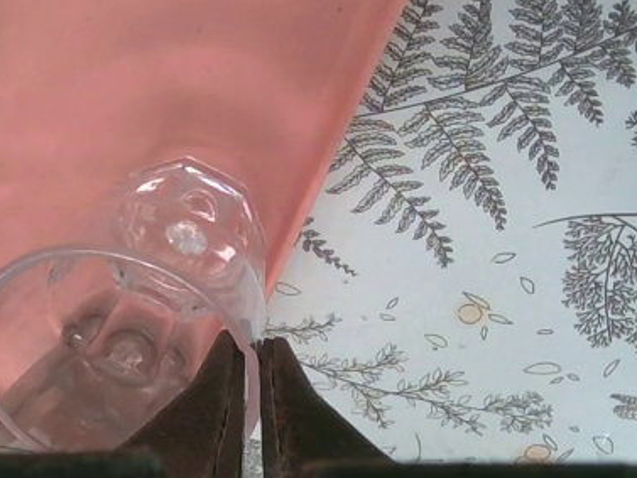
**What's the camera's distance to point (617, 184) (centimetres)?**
The camera is 19.5 centimetres from point (617, 184).

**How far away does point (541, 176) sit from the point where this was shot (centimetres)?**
Depth: 19.5 centimetres.

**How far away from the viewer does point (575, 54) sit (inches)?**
Roughly 7.1 inches.

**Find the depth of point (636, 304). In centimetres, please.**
21.0 centimetres from the camera.

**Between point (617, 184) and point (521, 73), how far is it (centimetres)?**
Best guess: 4.3 centimetres.

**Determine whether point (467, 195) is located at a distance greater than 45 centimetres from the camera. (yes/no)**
No.

